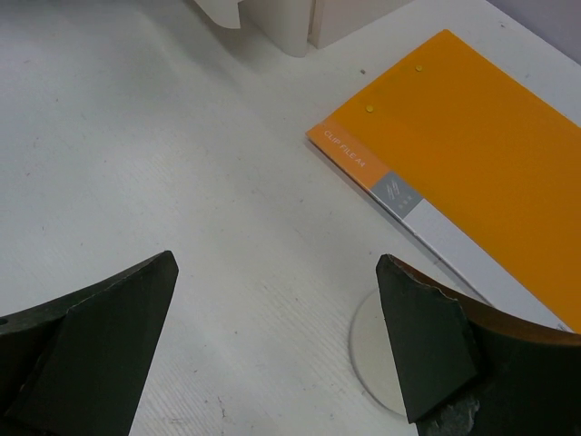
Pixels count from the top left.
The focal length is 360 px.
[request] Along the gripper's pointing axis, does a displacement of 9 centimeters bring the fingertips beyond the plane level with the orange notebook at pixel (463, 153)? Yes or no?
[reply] no
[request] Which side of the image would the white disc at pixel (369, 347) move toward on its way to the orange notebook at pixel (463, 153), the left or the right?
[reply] right
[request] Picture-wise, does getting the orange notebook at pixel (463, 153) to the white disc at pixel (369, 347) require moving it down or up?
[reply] down
